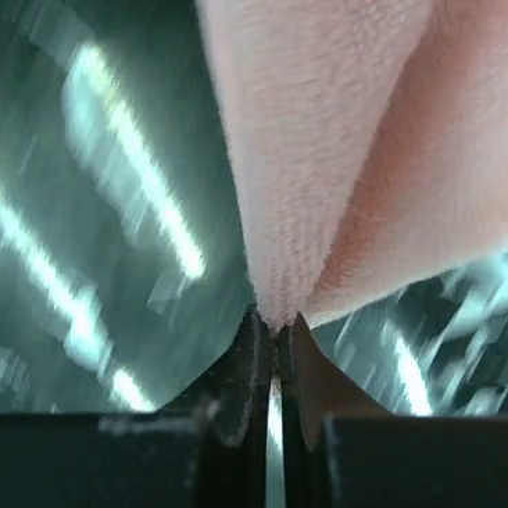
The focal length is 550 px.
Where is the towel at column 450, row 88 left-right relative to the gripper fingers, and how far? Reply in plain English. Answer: For the towel at column 450, row 88: 0.041 m to the right.
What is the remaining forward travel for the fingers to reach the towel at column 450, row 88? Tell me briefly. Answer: Something like 0.028 m.
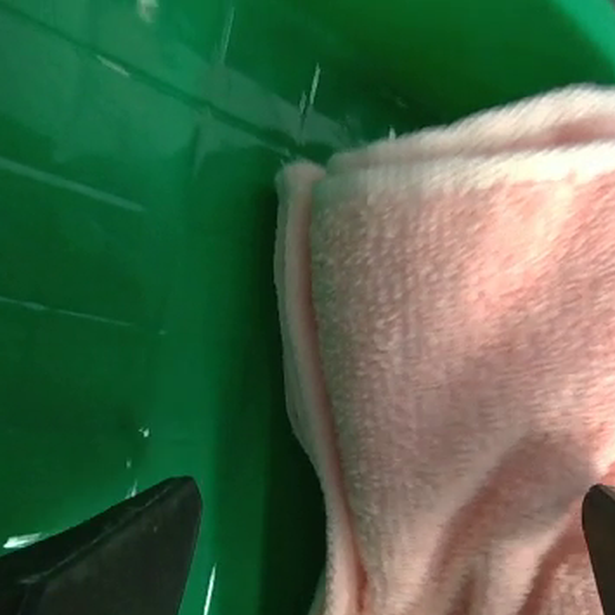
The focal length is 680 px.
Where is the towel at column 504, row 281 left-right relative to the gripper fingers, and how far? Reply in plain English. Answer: For the towel at column 504, row 281: 0.023 m to the right.
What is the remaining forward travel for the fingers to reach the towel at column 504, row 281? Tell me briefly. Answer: Something like 0.025 m.
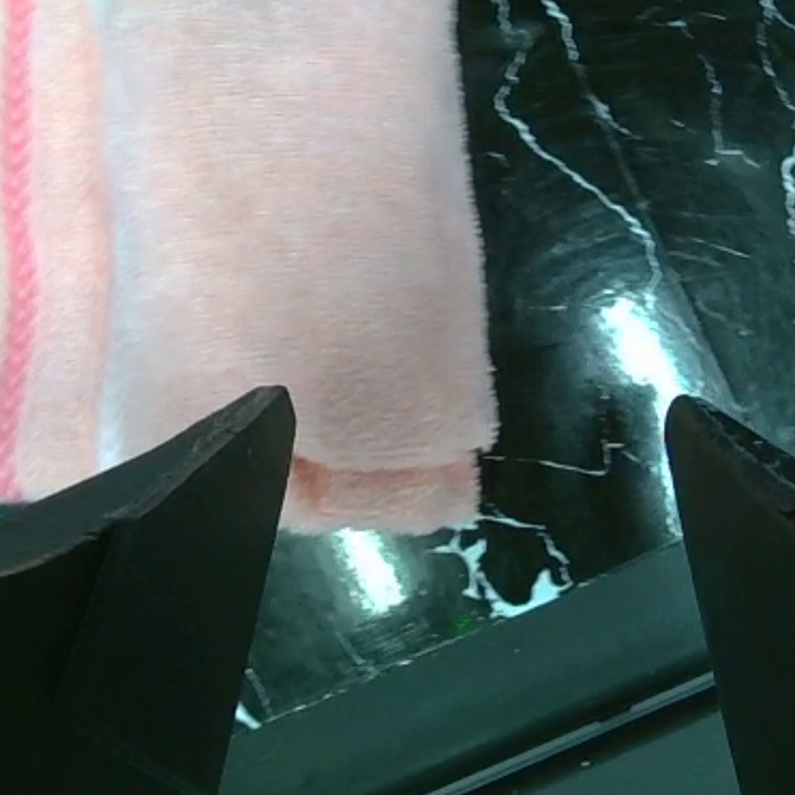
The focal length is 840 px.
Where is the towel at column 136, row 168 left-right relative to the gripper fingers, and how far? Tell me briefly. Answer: For the towel: 0.084 m to the left.
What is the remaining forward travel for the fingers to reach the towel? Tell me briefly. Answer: Something like 0.074 m.
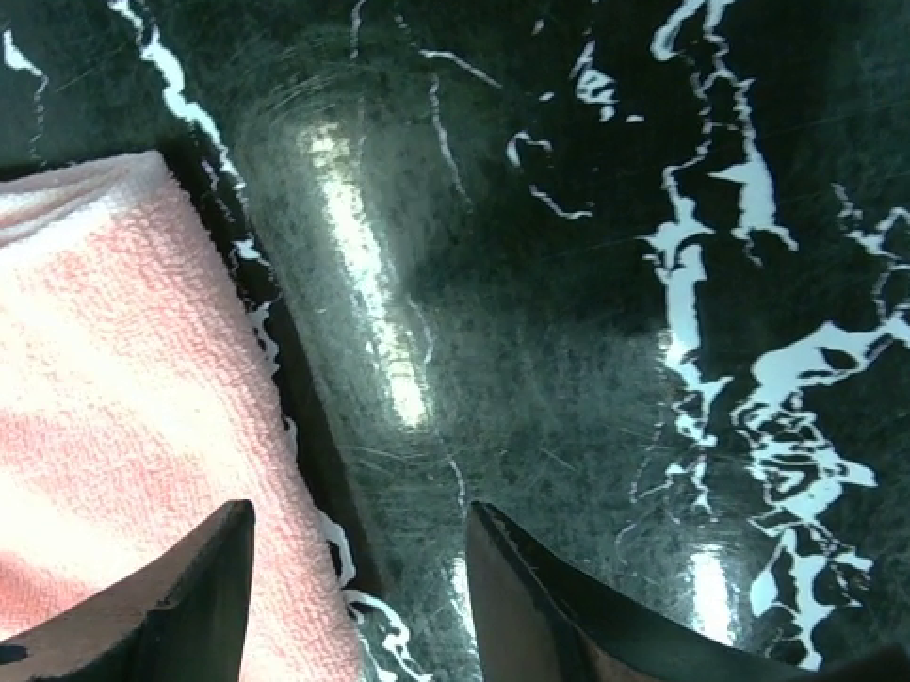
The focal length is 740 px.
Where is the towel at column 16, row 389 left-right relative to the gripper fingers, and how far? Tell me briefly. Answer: For the towel: 0.100 m to the left.
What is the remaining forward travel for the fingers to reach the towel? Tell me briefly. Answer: Something like 0.065 m.
